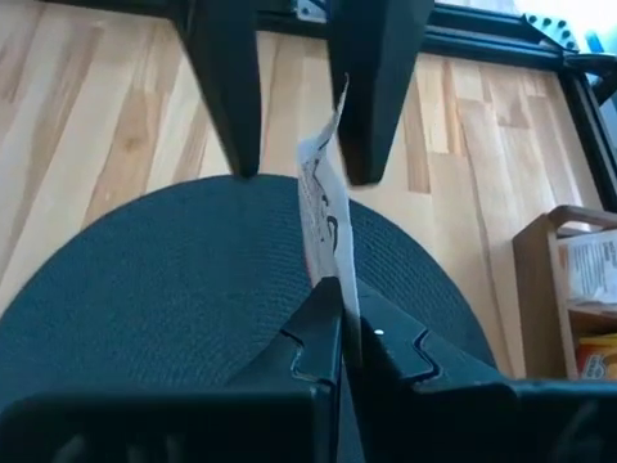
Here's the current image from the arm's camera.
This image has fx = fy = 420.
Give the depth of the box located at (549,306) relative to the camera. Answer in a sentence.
Seen from the camera, the box located at (549,306) lies at a depth of 32.6 centimetres.
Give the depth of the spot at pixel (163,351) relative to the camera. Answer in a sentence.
Seen from the camera, the spot at pixel (163,351) lies at a depth of 30.5 centimetres.
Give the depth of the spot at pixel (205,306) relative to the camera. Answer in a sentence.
Seen from the camera, the spot at pixel (205,306) lies at a depth of 32.4 centimetres.
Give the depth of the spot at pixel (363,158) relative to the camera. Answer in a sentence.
Seen from the camera, the spot at pixel (363,158) lies at a depth of 9.8 centimetres.
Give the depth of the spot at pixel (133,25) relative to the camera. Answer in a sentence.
Seen from the camera, the spot at pixel (133,25) lies at a depth of 46.1 centimetres.
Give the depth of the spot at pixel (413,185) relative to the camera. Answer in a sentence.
Seen from the camera, the spot at pixel (413,185) lies at a depth of 40.7 centimetres.
